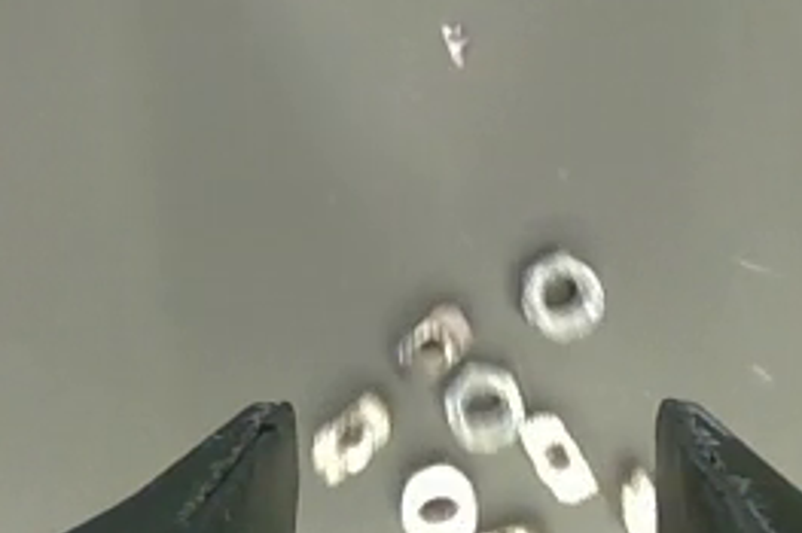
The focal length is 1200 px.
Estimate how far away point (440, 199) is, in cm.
20.5
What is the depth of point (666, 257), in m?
0.210
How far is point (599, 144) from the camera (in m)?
0.205
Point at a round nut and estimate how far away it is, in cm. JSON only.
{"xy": [559, 284], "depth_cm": 21.0}
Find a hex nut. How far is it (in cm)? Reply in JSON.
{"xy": [358, 430], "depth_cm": 21.1}
